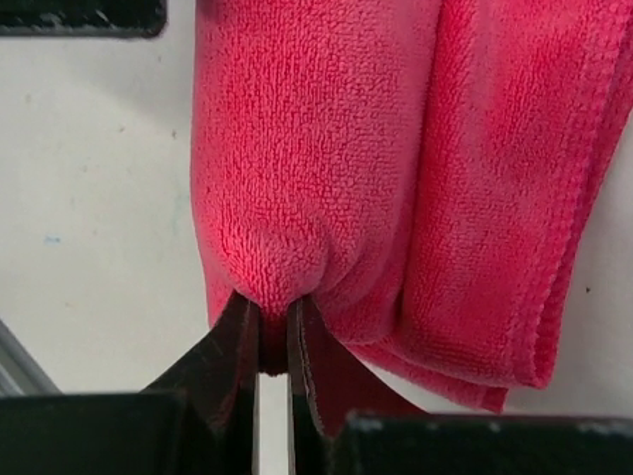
[request] How far apart, point to point, are the spot at 129,146 and the spot at 50,379, in centimeters?
[reply] About 16.1cm
[request] What's the range from the camera to the spot at 526,361, in centimeters?
[reply] About 14.6cm
[request] Checking: how far is the spot at 129,146 from my camera right now, in centimeters?
[reply] About 25.1cm
[request] Tell me which of the spot at 531,395 and the spot at 50,379 sits nearer to the lens.
[reply] The spot at 531,395
[request] From where the camera stands, is the spot at 361,102 or the spot at 62,174 closer?
[reply] The spot at 361,102
[request] What is the distance between the spot at 62,174 and the spot at 531,395, measured point to point, in centimeters?
[reply] About 24.4cm
[request] What's the distance from my viewpoint to the spot at 527,190, in centimeters?
[reply] About 14.3cm
